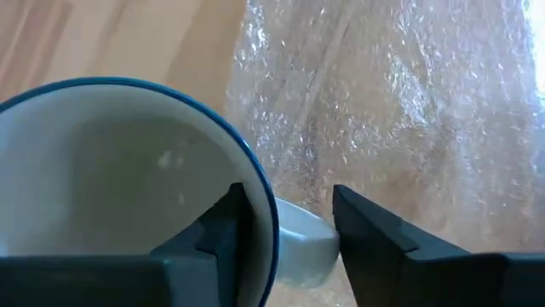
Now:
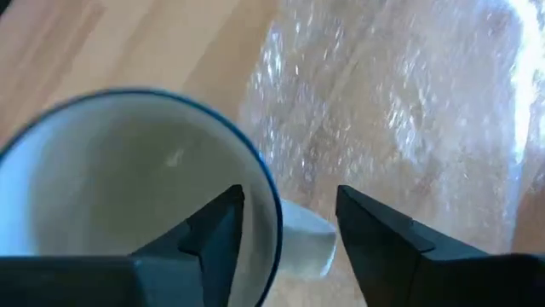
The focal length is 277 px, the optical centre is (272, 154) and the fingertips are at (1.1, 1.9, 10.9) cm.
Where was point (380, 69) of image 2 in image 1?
[373, 29]
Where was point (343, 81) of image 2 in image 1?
[335, 47]
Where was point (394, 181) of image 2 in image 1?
[405, 147]
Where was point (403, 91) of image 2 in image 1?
[402, 49]
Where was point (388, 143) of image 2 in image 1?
[393, 108]
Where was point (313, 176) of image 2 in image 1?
[315, 151]
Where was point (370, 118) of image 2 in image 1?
[369, 84]
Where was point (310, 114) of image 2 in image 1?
[303, 87]
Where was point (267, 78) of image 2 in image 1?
[252, 55]
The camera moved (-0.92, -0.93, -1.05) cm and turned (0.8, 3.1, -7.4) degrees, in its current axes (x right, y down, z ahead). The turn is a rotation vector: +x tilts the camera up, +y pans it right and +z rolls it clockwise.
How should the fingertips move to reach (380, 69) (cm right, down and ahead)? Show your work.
Same point in image 1: (373, 29)
Lens distortion: small
Corrected for the turn = (373, 29) rotated by (-0.8, -3.1, 7.4) degrees = (370, 49)
Disparity in y = 49 - 69 = -20 px
Pixels from centre = 49 - 154 = -105 px
Depth = (focal length · move down - pixels from centre · move ahead) / disparity = (277 · (-0.93) - (-105) · (-1.05)) / (-20) = (-257.61 - 110.25) / (-20) = -367.86 / (-20) = 18.4 cm
Right of the camera = (x - centre x) · depth / focal length = (380 - 272) · 18.4 / 277 = 7.2 cm
Down from the camera = (y - centre y) · depth / focal length = (69 - 154) · 18.4 / 277 = -5.6 cm
From the fingertips = (right, down, depth) - fingertips = (7.2, -5.6, 18.4) - (1.1, 1.9, 10.9) = (6.1, -7.5, 7.5) cm
Would closing now pinch that exact spot? no
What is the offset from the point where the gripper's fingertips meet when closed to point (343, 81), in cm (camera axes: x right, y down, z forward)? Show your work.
Same point in image 1: (335, 47)
Lens distortion: small
Corrected for the turn = (335, 47) rotated by (-0.8, -3.1, 7.4) degrees = (332, 61)
Disparity in y = 61 - 81 = -20 px
Pixels from centre = 61 - 154 = -93 px
Depth = (focal length · move down - pixels from centre · move ahead) / disparity = (277 · (-0.93) - (-93) · (-1.05)) / (-20) = (-257.61 - 97.65) / (-20) = -355.26 / (-20) = 17.8 cm
Right of the camera = (x - centre x) · depth / focal length = (343 - 272) · 17.8 / 277 = 4.6 cm
Down from the camera = (y - centre y) · depth / focal length = (81 - 154) · 17.8 / 277 = -4.7 cm
From the fingertips = (right, down, depth) - fingertips = (4.6, -4.7, 17.8) - (1.1, 1.9, 10.9) = (3.5, -6.6, 6.9) cm
Would closing now pinch that exact spot? no
